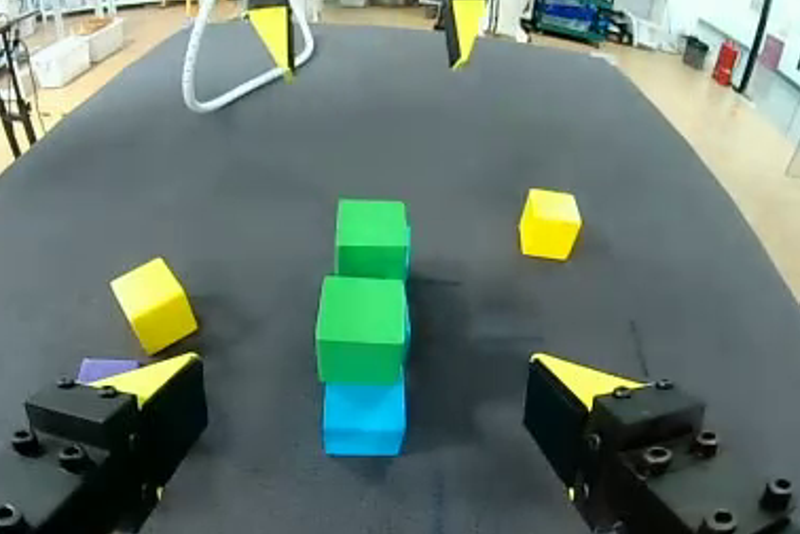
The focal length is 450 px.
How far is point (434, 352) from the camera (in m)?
0.21
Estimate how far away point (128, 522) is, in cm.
5.7
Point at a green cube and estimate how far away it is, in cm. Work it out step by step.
Pixel: (360, 316)
Opposite edges: (316, 328), (404, 335)
Apparent span = sqrt((404 - 316)^2 + (335 - 328)^2) = 88 px
Physical span ≈ 3.0 cm
Distance from the camera = focal length * physical span / apparent span = 450 * 3.0 / 88 = 15.3 cm
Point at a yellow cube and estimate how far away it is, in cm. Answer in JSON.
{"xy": [149, 293], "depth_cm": 18.5}
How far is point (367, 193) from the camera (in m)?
0.31
